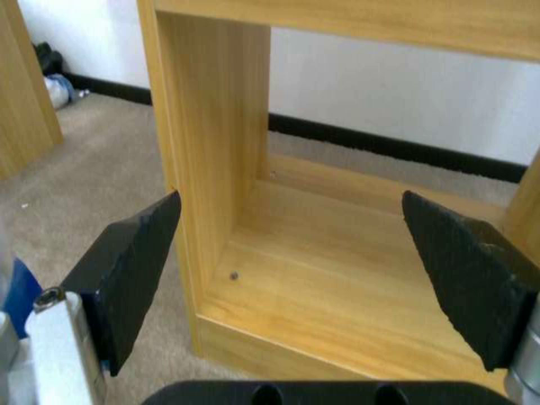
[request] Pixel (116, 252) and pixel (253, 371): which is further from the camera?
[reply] The more distant is pixel (253, 371).
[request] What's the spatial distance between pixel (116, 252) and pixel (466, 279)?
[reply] Around 0.110 m, point to point.
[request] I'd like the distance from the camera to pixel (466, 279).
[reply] It's about 0.088 m away.
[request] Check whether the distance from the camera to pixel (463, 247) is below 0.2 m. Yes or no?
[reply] Yes
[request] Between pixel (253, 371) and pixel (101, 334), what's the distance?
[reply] Approximately 0.425 m.
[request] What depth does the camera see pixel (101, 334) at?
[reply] Maybe 0.073 m.
